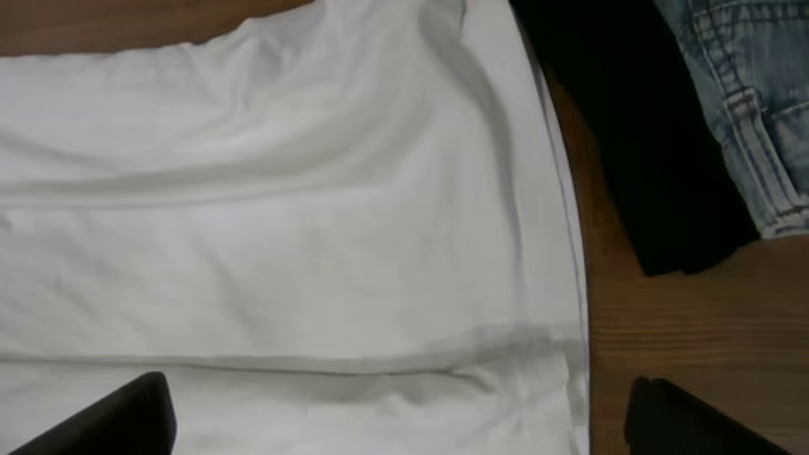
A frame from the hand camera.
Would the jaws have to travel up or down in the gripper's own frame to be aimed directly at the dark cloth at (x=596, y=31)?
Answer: Up.
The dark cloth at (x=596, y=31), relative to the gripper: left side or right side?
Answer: Right.
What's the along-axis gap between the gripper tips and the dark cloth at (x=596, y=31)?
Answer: 19.6cm.
